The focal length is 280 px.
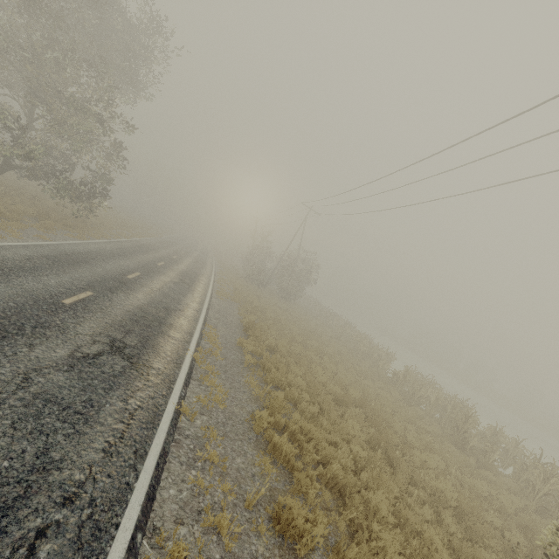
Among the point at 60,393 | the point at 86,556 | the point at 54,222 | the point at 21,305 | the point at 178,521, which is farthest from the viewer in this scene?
the point at 54,222

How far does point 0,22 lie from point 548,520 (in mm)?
28005

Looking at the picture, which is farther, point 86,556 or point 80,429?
point 80,429

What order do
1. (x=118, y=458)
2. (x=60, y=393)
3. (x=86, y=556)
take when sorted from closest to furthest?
(x=86, y=556), (x=118, y=458), (x=60, y=393)

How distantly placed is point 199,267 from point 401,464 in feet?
71.2

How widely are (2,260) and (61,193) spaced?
10.7 meters

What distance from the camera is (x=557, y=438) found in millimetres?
34344

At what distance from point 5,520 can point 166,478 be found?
1.95 metres

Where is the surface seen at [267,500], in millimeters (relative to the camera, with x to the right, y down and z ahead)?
(-210, 3936, 4988)

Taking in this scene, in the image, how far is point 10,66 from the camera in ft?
59.1

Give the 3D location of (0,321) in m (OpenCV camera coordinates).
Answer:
(-5.61, 0.85, 5.62)

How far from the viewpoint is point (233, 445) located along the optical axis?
5.91 m

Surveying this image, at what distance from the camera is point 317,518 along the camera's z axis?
16.0 ft

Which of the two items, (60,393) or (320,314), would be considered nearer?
(60,393)

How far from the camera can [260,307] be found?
67.7ft

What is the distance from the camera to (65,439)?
4000mm

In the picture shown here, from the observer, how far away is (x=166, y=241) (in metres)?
32.9

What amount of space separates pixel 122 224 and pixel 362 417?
27.8 metres

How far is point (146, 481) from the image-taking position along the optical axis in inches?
160

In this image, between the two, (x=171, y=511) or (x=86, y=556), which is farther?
(x=171, y=511)

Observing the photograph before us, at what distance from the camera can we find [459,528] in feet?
21.0

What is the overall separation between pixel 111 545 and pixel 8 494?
1263 mm
